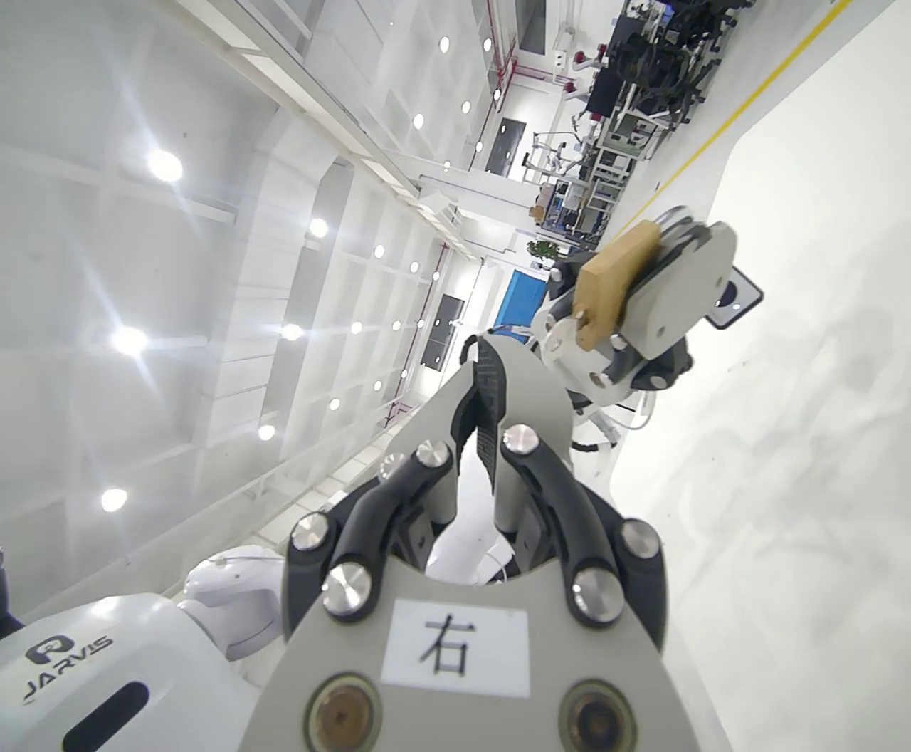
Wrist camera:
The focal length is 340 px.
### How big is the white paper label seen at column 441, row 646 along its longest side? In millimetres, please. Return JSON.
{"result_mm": 23}

